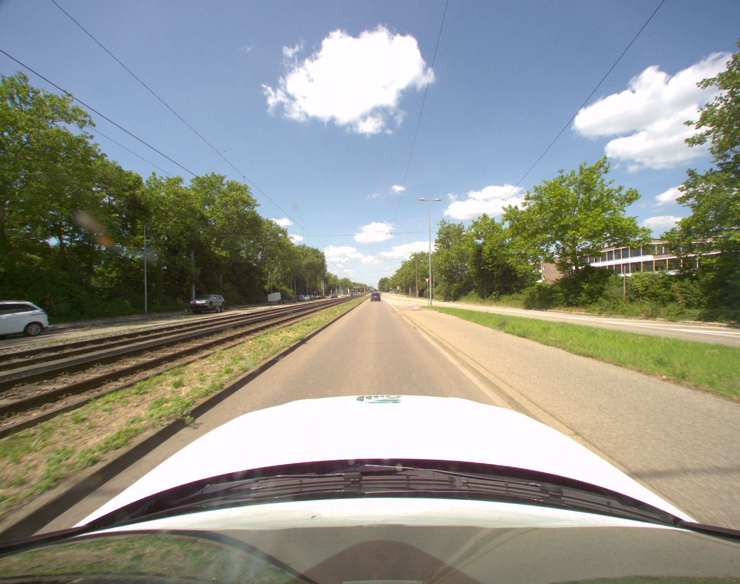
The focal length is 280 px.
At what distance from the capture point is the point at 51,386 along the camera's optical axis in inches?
191

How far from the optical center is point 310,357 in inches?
260

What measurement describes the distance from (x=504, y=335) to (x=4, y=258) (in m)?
27.1

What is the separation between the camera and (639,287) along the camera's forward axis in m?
18.5

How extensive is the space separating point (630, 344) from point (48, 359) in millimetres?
13665

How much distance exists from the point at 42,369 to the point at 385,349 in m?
7.37

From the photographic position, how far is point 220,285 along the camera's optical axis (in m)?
40.1

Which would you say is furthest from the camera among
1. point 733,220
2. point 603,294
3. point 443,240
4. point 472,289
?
point 443,240

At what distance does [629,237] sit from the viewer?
19.9 m

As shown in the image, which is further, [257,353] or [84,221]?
[84,221]

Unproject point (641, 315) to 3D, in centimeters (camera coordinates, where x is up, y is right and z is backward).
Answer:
(-155, 1676, -1739)

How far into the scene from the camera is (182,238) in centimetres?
2960

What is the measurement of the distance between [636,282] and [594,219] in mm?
5143

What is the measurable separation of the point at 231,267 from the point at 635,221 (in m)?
48.7

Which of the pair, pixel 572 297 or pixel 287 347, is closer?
pixel 287 347

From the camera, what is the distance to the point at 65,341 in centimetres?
956

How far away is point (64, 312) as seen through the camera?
19302mm

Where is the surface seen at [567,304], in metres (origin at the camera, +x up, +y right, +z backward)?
(-1.16, 16.31, -23.54)

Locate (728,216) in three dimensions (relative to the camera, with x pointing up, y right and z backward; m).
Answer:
(3.35, 16.08, -12.61)

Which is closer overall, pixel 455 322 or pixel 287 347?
pixel 287 347

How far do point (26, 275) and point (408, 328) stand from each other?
24587 millimetres

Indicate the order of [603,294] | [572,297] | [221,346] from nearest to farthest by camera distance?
1. [221,346]
2. [603,294]
3. [572,297]

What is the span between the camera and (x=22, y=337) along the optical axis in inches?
494
